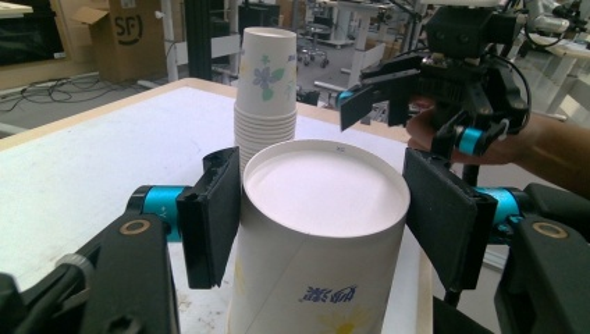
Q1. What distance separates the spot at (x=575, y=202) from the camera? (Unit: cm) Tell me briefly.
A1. In camera coordinates, the spot at (x=575, y=202) has a depth of 7.6 centimetres.

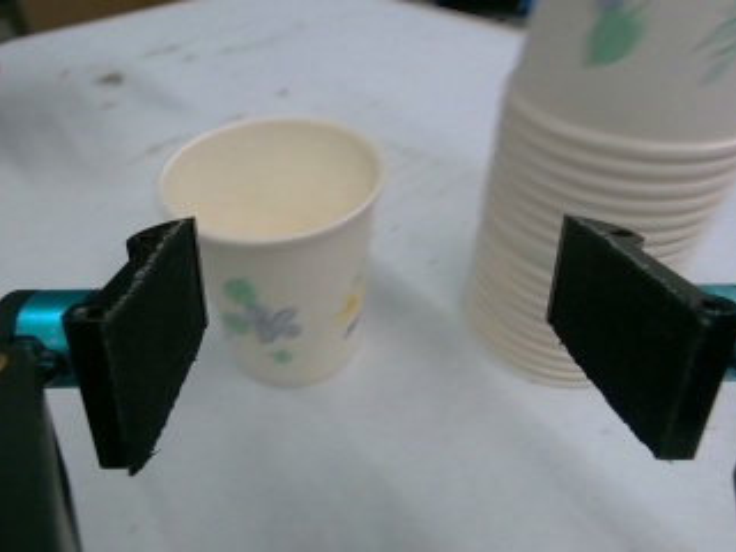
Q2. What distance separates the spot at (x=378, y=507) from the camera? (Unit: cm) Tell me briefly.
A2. In camera coordinates, the spot at (x=378, y=507) has a depth of 15.9 centimetres.

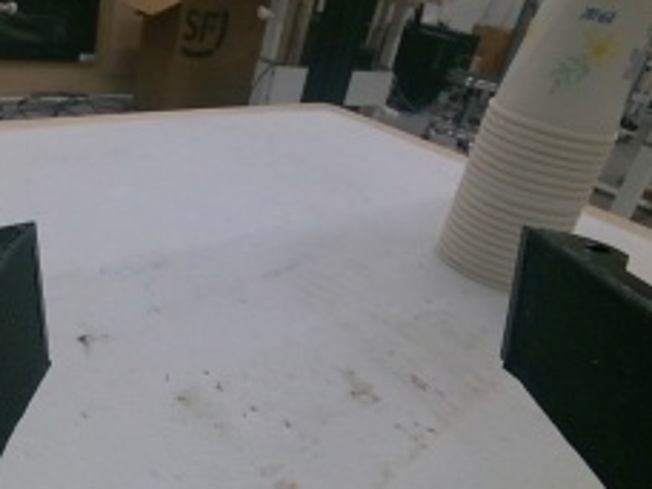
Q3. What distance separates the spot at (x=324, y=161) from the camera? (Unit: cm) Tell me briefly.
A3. In camera coordinates, the spot at (x=324, y=161) has a depth of 54.9 centimetres.

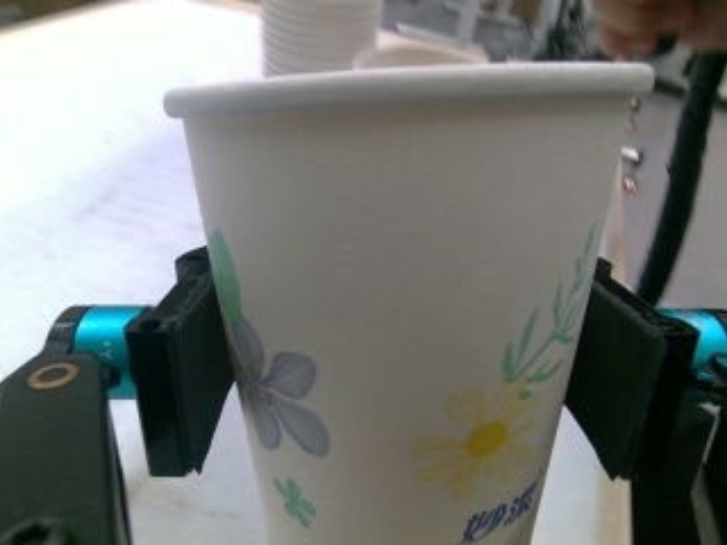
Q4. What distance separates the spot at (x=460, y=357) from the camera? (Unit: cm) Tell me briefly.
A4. In camera coordinates, the spot at (x=460, y=357) has a depth of 6.6 centimetres.

